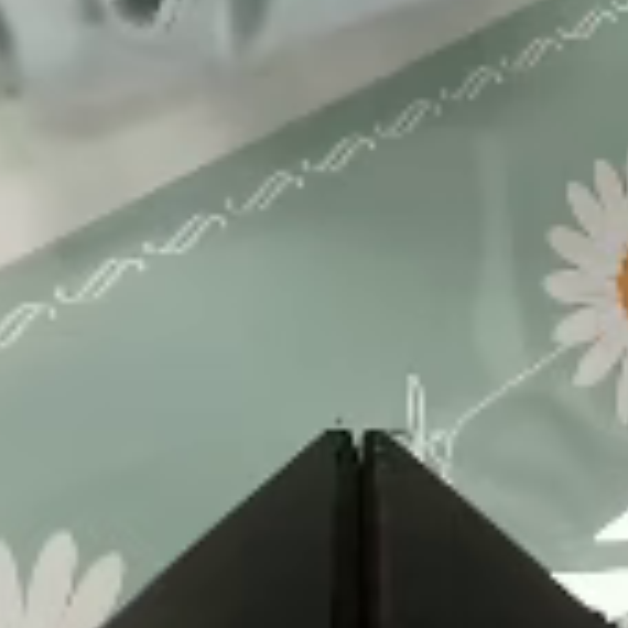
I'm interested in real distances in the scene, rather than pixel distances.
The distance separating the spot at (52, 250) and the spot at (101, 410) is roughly 2 in.
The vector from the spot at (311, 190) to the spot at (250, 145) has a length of 1 in.
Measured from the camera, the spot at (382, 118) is 19 in away.
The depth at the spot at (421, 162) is 20 in.
